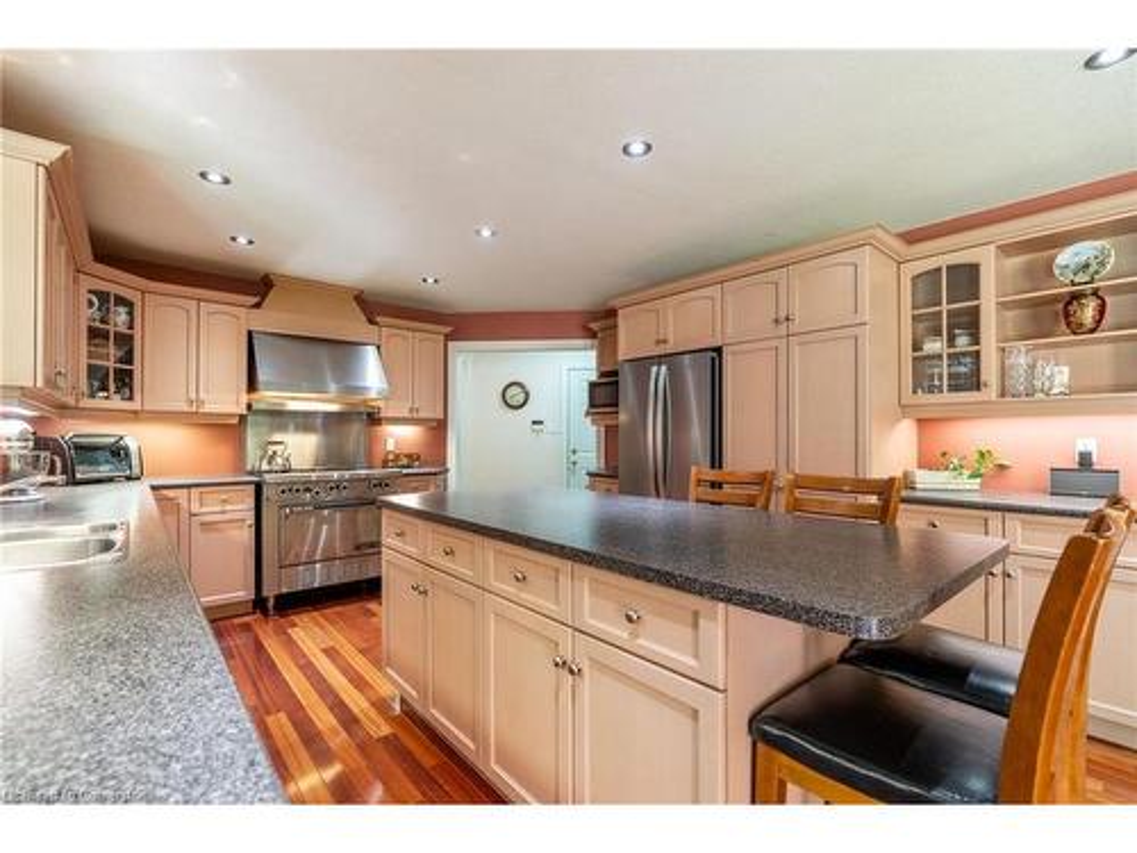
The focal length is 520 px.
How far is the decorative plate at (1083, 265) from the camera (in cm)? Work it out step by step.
Edge pixels: (1052, 262), (1114, 262)
Actual size ≈ 28.6 cm
Size in pixels = 1114 − 1052 = 62 px
Distance = focal length × actual size / size in pixels = 520 × 28.6 / 62 = 239.9 cm
